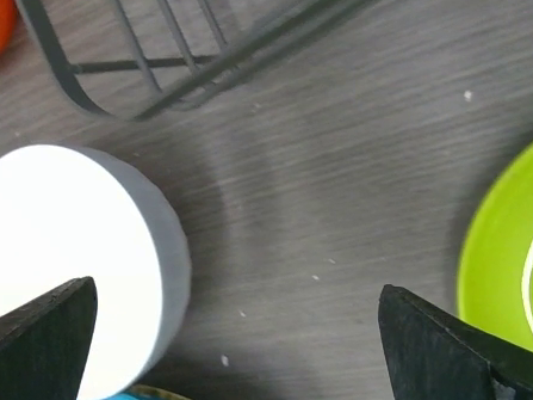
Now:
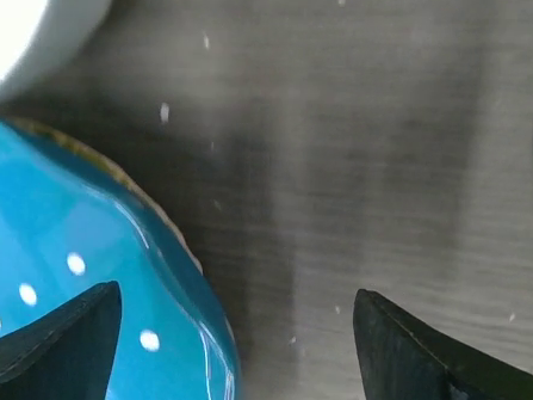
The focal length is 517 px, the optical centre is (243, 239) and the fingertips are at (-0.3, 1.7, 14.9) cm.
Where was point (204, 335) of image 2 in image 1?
out of view
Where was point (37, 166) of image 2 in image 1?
out of view
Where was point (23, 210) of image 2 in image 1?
out of view
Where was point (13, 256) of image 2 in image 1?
out of view
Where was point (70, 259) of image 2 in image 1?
out of view
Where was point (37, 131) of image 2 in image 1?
[147, 393]
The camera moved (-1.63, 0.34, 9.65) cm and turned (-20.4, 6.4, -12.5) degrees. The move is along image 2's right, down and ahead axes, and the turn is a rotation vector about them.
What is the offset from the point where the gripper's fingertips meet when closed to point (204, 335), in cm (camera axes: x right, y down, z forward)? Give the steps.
Match in image 1: out of view, so can't triangulate
Depth by eye: about 15.5 cm
Right of the camera = (x - centre x) * depth / focal length = (204 - 243) * 15.5 / 517 = -1.2 cm
Down from the camera = (y - centre y) * depth / focal length = (335 - 239) * 15.5 / 517 = 2.9 cm
Offset = (right, down, depth) - fingertips = (-1.2, 2.9, 15.5) - (-0.3, 1.7, 14.9) = (-0.9, 1.2, 0.6) cm
Would the fingertips close on that exact spot? maybe
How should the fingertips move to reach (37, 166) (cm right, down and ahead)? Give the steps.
Match in image 1: out of view, so can't triangulate
Depth by eye: about 15.3 cm
Right of the camera = (x - centre x) * depth / focal length = (37 - 243) * 15.3 / 517 = -6.1 cm
Down from the camera = (y - centre y) * depth / focal length = (166 - 239) * 15.3 / 517 = -2.2 cm
Offset = (right, down, depth) - fingertips = (-6.1, -2.2, 15.3) - (-0.3, 1.7, 14.9) = (-5.8, -3.9, 0.4) cm
Would the fingertips close on that exact spot? no
